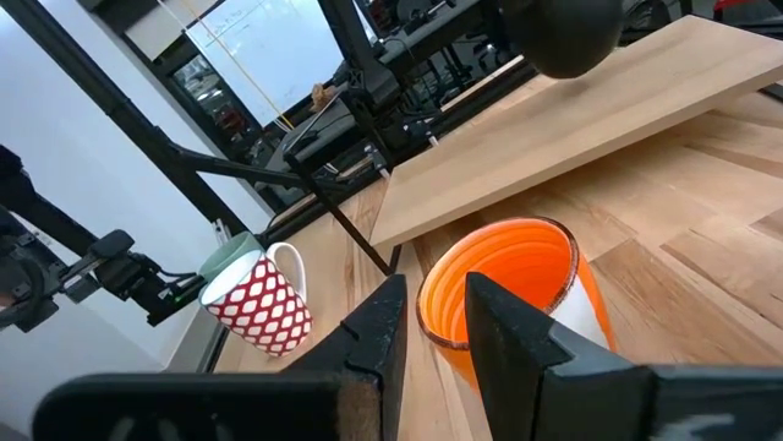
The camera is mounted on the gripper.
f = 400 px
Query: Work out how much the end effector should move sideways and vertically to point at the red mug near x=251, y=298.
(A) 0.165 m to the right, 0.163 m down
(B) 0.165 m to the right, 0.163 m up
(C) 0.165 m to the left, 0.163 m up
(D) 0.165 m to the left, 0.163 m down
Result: D
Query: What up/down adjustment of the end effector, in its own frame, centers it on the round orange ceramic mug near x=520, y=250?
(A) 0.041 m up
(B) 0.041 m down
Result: B
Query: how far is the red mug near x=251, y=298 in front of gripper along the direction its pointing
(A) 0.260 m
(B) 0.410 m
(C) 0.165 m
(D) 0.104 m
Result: A
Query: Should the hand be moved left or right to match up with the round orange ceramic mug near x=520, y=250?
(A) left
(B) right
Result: B
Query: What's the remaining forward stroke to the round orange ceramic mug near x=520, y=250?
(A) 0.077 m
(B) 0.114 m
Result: B
